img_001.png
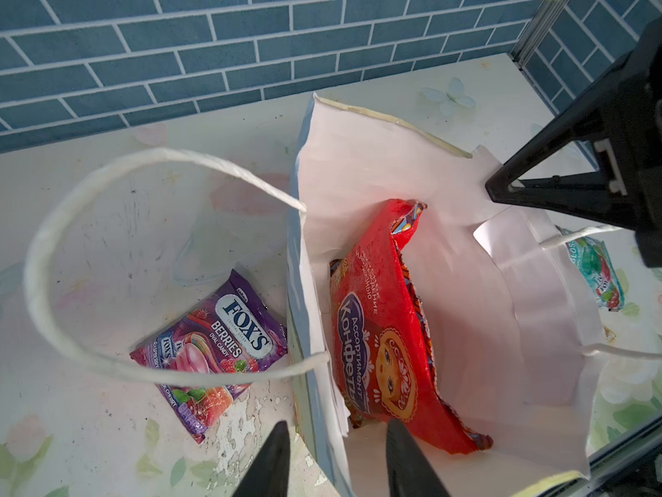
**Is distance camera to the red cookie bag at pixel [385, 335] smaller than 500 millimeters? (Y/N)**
Y

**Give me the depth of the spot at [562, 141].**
130 millimeters

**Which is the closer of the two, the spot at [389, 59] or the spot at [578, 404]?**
the spot at [578, 404]

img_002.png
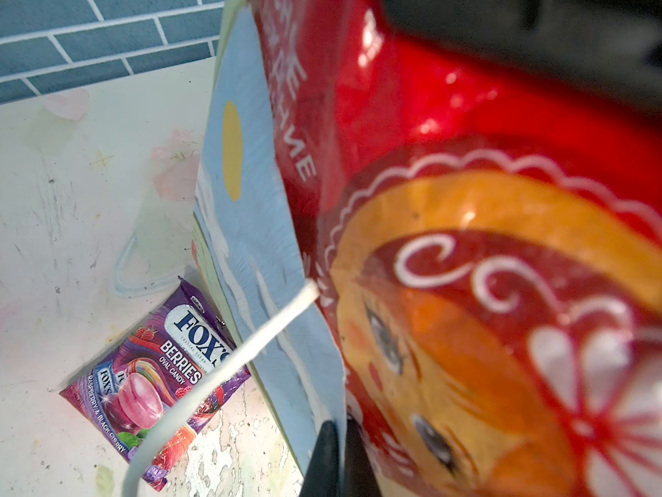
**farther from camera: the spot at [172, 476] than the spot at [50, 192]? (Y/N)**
N

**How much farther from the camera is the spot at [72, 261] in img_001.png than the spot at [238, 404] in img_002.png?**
93 millimeters

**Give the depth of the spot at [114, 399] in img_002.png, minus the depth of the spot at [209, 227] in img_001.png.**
-166 millimeters

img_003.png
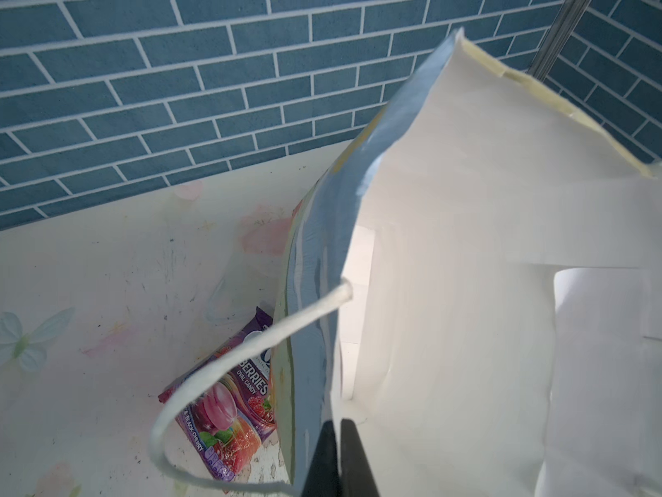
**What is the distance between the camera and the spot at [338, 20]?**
473 millimeters

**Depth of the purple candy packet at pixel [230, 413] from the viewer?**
312 millimeters

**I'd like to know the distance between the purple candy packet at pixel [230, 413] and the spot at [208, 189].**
378 millimeters

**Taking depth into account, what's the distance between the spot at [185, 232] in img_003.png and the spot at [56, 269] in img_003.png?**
193 millimeters

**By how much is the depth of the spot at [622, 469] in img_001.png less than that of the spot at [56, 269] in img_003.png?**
98 millimeters

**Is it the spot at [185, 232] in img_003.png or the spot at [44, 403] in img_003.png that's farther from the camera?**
the spot at [185, 232] in img_003.png

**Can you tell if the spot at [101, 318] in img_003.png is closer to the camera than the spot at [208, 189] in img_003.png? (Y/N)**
Y

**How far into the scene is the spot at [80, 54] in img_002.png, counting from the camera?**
398 millimeters

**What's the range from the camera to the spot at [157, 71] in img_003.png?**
432 millimeters

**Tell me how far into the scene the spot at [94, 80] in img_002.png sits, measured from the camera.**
429 millimeters

